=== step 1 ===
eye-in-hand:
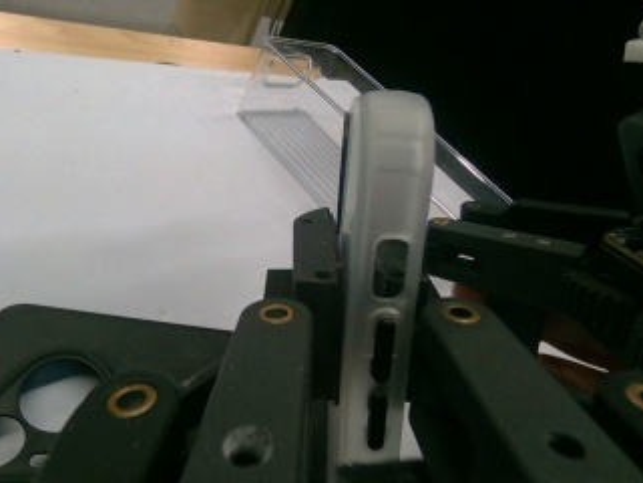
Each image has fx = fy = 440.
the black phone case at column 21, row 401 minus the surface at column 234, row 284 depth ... -3.9 inches.
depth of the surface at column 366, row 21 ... 45.0 inches.
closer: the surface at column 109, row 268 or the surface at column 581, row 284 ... The surface at column 581, row 284.
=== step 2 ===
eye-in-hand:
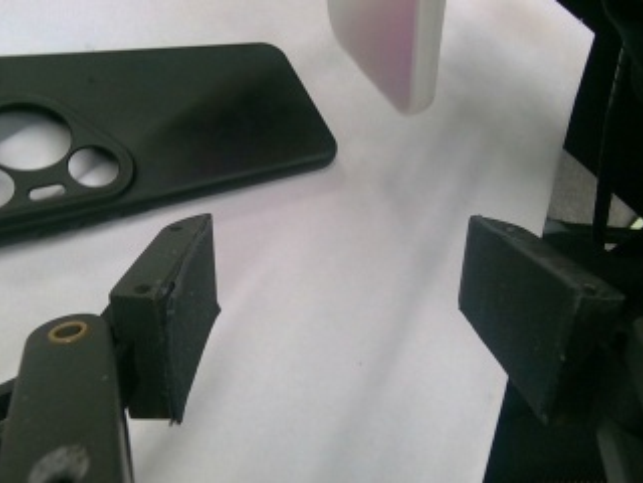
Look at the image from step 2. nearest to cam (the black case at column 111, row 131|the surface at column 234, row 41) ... The black case at column 111, row 131.
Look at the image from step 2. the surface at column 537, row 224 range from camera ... 10.9 inches.
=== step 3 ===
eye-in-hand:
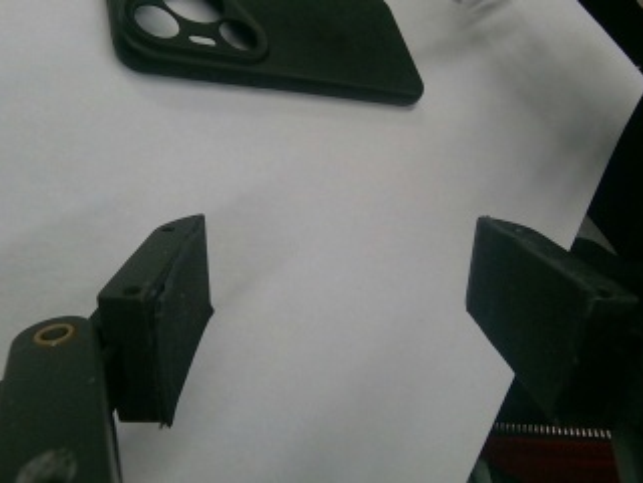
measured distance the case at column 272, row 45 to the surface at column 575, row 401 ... 7.2 inches.
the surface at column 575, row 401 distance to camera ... 3.1 inches.
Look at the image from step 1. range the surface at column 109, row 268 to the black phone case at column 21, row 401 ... 3.2 inches.
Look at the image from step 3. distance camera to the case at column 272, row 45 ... 7.8 inches.
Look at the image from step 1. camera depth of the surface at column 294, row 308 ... 3.0 inches.
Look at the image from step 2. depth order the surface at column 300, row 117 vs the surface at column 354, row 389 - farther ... The surface at column 300, row 117.
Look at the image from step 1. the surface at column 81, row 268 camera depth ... 8.6 inches.
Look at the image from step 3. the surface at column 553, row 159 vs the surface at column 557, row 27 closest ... The surface at column 553, row 159.
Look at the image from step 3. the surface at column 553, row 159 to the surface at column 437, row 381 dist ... 8.1 inches.
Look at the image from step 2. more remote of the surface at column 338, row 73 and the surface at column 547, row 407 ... The surface at column 338, row 73.
